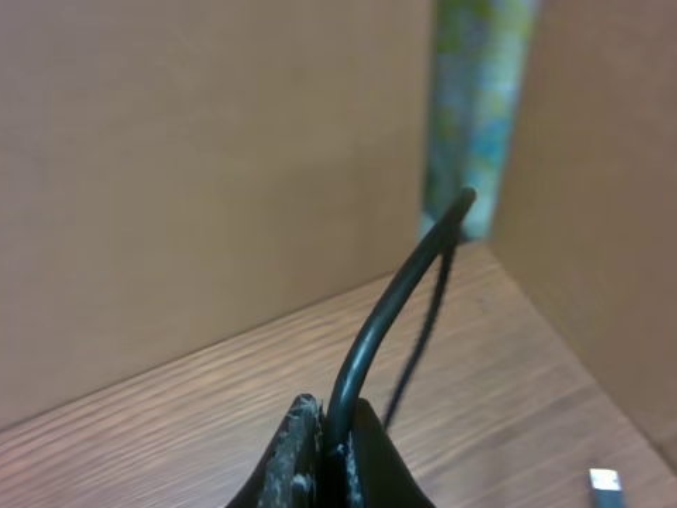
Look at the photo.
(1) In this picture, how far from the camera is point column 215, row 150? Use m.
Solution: 0.280 metres
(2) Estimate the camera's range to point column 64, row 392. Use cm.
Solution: 38.0 centimetres
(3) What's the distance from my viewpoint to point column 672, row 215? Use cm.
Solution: 23.5 centimetres
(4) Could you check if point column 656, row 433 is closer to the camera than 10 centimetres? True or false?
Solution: False
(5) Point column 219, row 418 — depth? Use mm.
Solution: 368 millimetres
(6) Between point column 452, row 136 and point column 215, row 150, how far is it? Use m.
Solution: 0.189 metres
